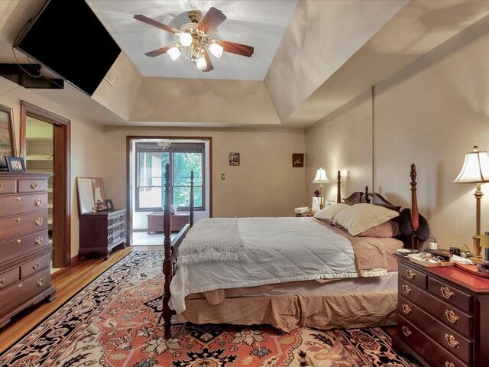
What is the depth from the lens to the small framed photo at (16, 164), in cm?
243.7
